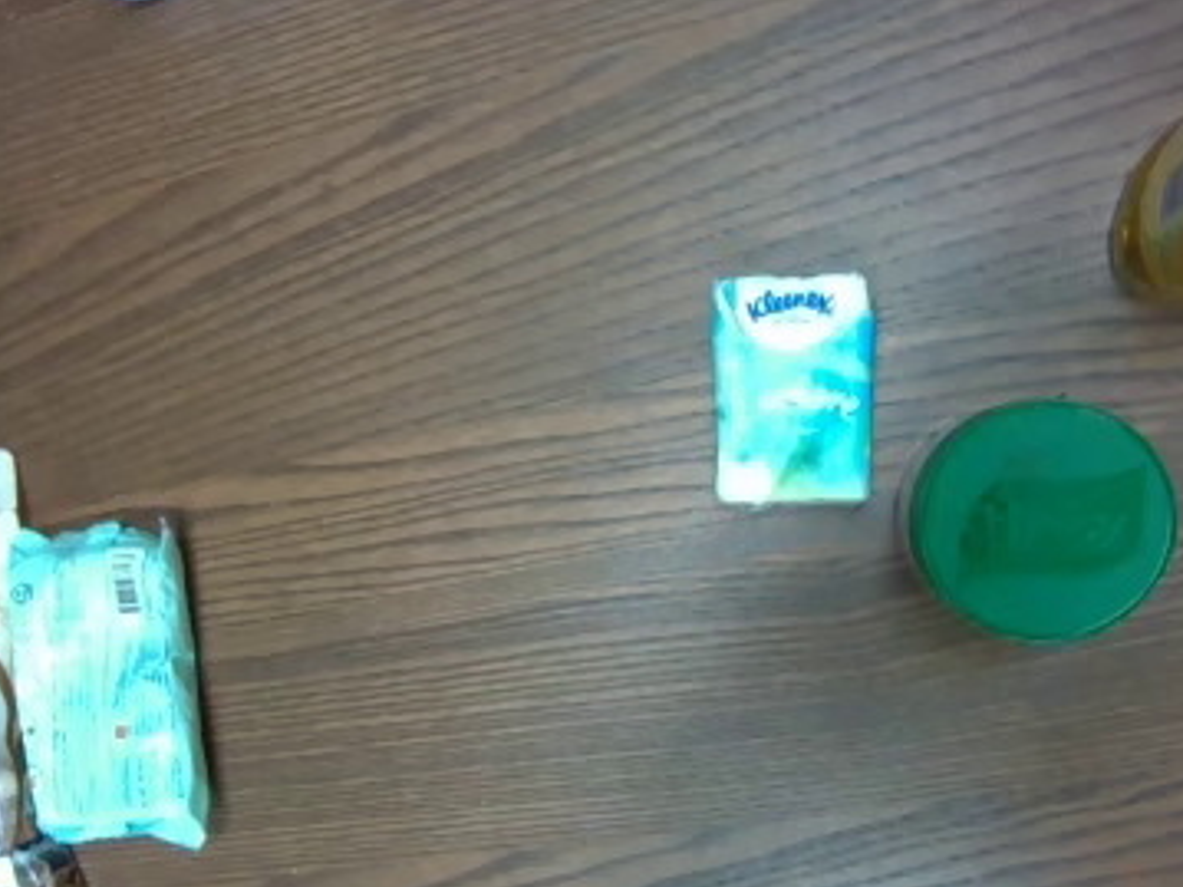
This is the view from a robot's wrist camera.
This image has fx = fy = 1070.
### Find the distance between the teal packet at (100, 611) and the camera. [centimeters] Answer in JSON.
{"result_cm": 41.8}

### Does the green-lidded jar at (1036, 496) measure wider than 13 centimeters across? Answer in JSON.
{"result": false}

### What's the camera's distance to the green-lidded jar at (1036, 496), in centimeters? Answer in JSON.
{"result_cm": 28.3}

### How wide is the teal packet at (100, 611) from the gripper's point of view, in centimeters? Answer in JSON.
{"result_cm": 7.5}

